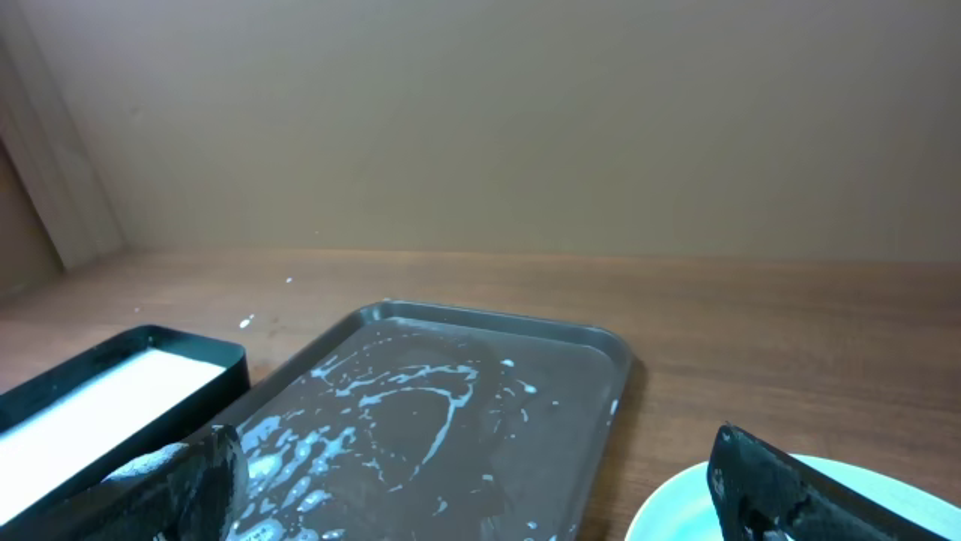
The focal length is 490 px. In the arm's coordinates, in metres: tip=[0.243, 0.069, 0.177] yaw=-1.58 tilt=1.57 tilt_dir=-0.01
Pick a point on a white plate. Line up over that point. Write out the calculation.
White plate: at (676, 517)
Where the gripper would land: below the picture
Offset right in the picture: about 0.086 m
Offset up in the picture: about 0.108 m
Picture right, in the arm's axes = (cos(yaw), sin(yaw)) = (cos(-1.58), sin(-1.58)) = (-0.009, -1.000)
Picture up, in the arm's axes = (-sin(yaw), cos(yaw)) = (1.000, -0.009)
Move = offset right * picture right + offset up * picture up = 0.086 * (-0.009, -1.000) + 0.108 * (1.000, -0.009) = (0.107, -0.087) m
New position = tip + move = (0.243, 0.069) + (0.107, -0.087) = (0.350, -0.018) m
Length of the move = sqrt(0.107^2 + (-0.087)^2) = 0.138 m
Lined up to begin with (within 0.02 m)? 0.138 >= 0.02, so no
